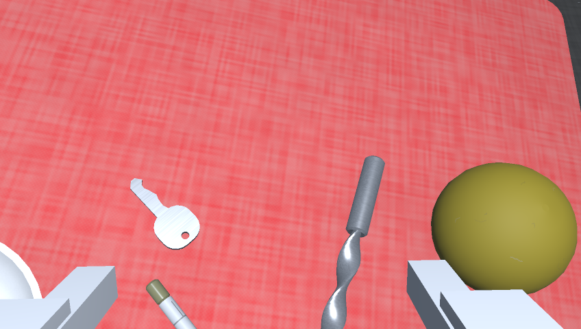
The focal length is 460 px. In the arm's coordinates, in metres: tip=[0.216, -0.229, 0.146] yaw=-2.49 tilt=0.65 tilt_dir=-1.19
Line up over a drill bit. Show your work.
Drill bit: pixel (352, 243)
Where the gripper would land if lowered vertically: (242, 302)
Gap right in the picture ≈ 0.055 m
Gap up in the picture ≈ 0.028 m
Picture right, in the arm's axes = (cos(yaw), sin(yaw)) = (cos(-2.49), sin(-2.49)) = (-0.795, -0.606)
Picture up, in the arm's axes = (-sin(yaw), cos(yaw)) = (0.606, -0.795)
Move = gap right × picture right + gap up × picture up = 0.055 × (-0.795, -0.606) + 0.028 × (0.606, -0.795) = (-0.027, -0.056) m
New position = tip + move = (0.216, -0.229) + (-0.027, -0.056) = (0.189, -0.285) m
Length of the move = √((-0.027)² + (-0.056)²) = 0.062 m
Already lined up (within 0.02 m)? 0.062 ≥ 0.02, so no
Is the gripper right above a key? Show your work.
Key: pixel (168, 218)
Where the gripper would land if lowered vertically: (242, 302)
Gap right in the picture ≈ -0.039 m
Gap up in the picture ≈ 0.040 m
Picture right, in the arm's axes = (cos(yaw), sin(yaw)) = (cos(-2.49), sin(-2.49)) = (-0.795, -0.606)
Picture up, in the arm's axes = (-sin(yaw), cos(yaw)) = (0.606, -0.795)
Move = gap right × picture right + gap up × picture up = -0.039 × (-0.795, -0.606) + 0.040 × (0.606, -0.795) = (0.055, -0.008) m
New position = tip + move = (0.216, -0.229) + (0.055, -0.008) = (0.271, -0.237) m
Length of the move = √(0.055² + (-0.008)²) = 0.056 m
Lined up (within 0.02 m)? 0.056 ≥ 0.02, so no
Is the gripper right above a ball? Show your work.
Ball: pixel (504, 228)
Where the gripper would land if lowered vertically: (242, 302)
Gap right in the picture ≈ 0.109 m
Gap up in the picture ≈ 0.024 m
Picture right, in the arm's axes = (cos(yaw), sin(yaw)) = (cos(-2.49), sin(-2.49)) = (-0.795, -0.606)
Picture up, in the arm's axes = (-sin(yaw), cos(yaw)) = (0.606, -0.795)
Move = gap right × picture right + gap up × picture up = 0.109 × (-0.795, -0.606) + 0.024 × (0.606, -0.795) = (-0.072, -0.085) m
New position = tip + move = (0.216, -0.229) + (-0.072, -0.085) = (0.144, -0.314) m
Length of the move = √((-0.072)² + (-0.085)²) = 0.111 m
Lined up (within 0.02 m)? 0.111 ≥ 0.02, so no
